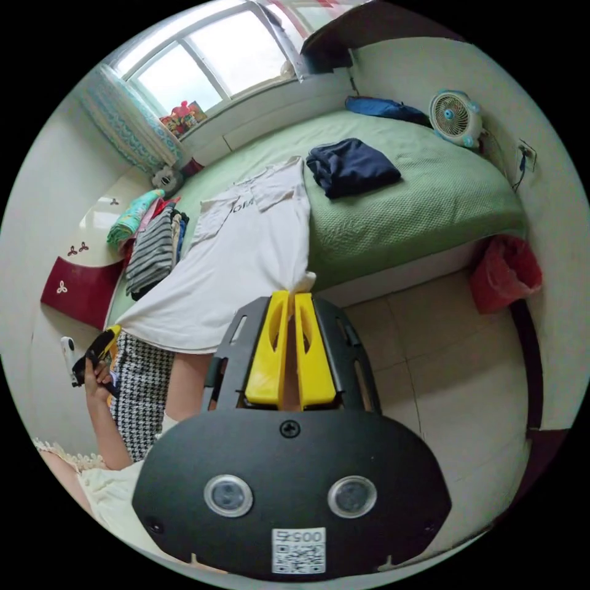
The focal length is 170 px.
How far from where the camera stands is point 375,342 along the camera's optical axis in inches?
27.03

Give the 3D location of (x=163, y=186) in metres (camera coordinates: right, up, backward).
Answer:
(-1.322, 1.106, -1.173)

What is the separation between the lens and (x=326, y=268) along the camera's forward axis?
399 millimetres

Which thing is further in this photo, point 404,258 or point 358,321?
point 358,321

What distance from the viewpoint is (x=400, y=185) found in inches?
13.95

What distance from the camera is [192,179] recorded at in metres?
1.275

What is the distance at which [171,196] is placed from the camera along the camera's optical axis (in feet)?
4.291

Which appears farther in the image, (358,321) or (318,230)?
(358,321)

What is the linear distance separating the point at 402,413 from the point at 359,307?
507 millimetres

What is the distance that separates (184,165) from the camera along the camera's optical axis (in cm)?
124.3

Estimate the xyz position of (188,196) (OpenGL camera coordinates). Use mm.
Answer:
(-810, 757, -1003)

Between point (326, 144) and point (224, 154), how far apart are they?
1.476 metres

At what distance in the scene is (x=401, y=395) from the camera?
55.6cm

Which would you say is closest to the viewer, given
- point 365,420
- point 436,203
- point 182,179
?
point 365,420

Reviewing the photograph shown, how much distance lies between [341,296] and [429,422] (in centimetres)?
66.5

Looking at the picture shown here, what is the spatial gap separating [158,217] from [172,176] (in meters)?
1.179

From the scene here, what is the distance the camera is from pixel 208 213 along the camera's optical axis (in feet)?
2.081

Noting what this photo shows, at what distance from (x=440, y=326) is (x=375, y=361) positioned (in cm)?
33.8

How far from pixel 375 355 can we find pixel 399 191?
24.03 inches

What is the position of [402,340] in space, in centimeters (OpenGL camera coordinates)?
(44.9, -18.0, -64.4)

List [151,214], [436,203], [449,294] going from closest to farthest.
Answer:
[436,203] < [449,294] < [151,214]

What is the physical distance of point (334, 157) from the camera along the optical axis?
15.70 inches

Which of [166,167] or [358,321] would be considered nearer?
[358,321]
